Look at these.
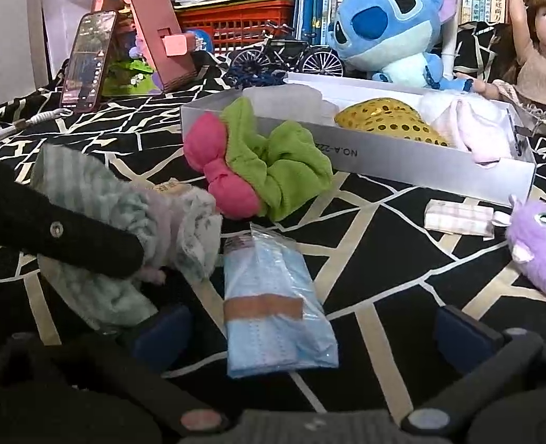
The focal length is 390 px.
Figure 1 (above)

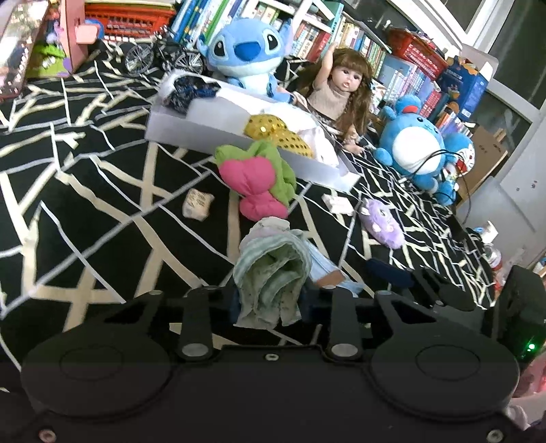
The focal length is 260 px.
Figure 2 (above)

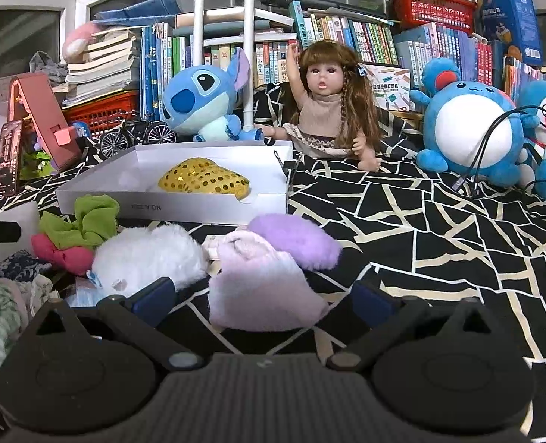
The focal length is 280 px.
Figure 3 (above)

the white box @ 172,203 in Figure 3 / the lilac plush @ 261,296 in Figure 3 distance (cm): 17
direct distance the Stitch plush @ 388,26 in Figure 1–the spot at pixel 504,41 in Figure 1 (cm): 19
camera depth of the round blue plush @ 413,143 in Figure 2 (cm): 59
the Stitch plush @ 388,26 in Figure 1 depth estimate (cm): 42
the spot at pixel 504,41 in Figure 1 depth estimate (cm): 44
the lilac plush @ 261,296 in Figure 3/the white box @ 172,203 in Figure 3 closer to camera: lilac plush
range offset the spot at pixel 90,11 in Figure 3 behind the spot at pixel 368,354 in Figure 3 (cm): 53
